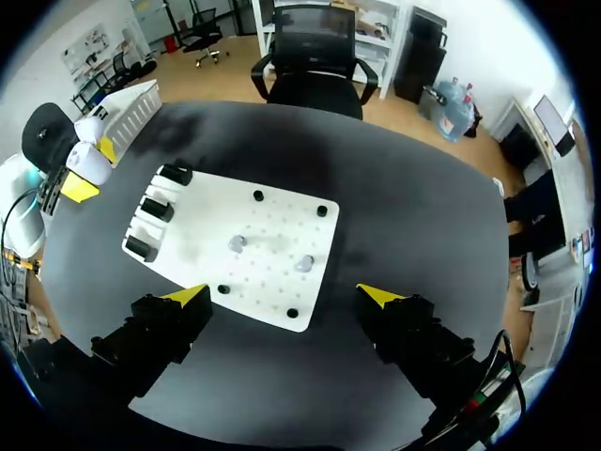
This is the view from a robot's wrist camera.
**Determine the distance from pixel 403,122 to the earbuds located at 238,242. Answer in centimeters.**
Looks like 171.1 cm.

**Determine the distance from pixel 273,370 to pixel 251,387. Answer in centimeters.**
Looks like 3.9 cm.

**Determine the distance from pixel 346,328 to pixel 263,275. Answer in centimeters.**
Looks like 11.3 cm.

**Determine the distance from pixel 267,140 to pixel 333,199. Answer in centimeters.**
Looks like 14.3 cm.

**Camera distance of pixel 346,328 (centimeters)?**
About 19.3 cm.

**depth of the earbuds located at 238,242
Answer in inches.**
Approximately 7.9 in.

